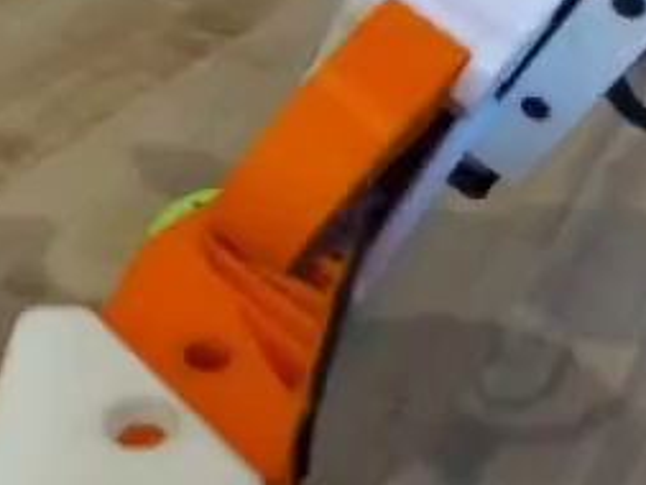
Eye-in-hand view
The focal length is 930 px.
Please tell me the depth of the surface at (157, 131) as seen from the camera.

0.483m

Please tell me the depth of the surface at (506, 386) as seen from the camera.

0.389m

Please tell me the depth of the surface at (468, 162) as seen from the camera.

0.270m

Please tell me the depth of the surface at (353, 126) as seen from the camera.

0.158m

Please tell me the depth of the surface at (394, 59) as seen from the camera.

0.169m

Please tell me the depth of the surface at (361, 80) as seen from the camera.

0.164m

